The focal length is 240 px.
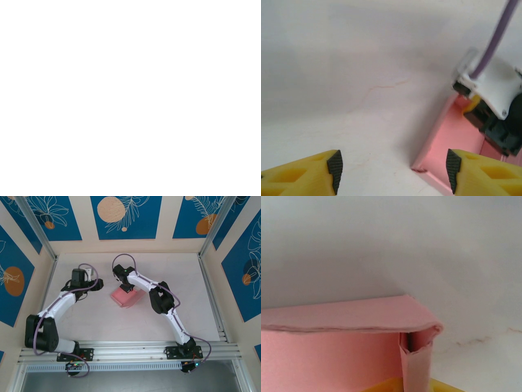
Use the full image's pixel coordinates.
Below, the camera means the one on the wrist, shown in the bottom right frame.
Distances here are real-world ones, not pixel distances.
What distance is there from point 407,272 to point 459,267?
0.072 ft

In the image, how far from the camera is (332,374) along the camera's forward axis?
0.305 feet

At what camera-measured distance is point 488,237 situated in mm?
94

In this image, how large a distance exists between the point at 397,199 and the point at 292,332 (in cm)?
5.9

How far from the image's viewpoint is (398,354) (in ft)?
0.32

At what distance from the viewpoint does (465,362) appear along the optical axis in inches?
4.24

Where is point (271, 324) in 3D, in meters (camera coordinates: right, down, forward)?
(-0.038, 0.010, 0.078)

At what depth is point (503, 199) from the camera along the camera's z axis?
9.1 centimetres

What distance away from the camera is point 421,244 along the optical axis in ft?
0.29

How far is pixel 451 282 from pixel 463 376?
0.05 metres

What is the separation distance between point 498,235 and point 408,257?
4.0 centimetres

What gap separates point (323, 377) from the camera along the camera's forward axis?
93 mm

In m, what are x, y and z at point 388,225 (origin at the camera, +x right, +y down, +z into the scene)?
(-0.001, -0.024, 0.084)

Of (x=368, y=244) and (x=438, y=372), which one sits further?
(x=438, y=372)

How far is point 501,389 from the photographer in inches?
4.66

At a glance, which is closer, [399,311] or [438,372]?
[399,311]

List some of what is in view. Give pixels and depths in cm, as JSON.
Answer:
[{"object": "paper box", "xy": [311, 365], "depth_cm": 9.0}, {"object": "raised pink wall", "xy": [328, 318], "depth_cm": 8.0}]
